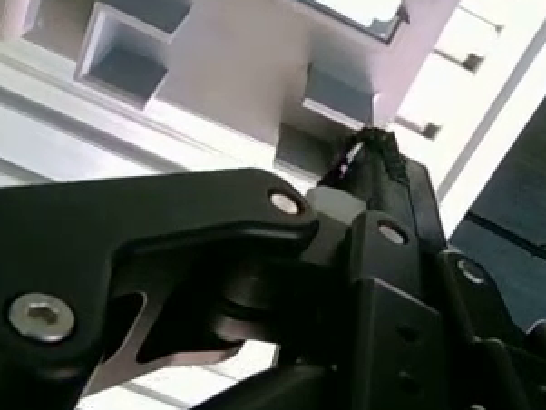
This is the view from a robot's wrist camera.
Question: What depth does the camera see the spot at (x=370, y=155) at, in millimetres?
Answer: About 160 millimeters.

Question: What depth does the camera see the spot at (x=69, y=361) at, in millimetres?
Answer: About 73 millimeters.

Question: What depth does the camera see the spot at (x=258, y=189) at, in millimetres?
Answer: About 114 millimeters.

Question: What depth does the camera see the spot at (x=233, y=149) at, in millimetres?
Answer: About 376 millimeters.

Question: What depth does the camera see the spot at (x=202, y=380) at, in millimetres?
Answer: About 458 millimeters.

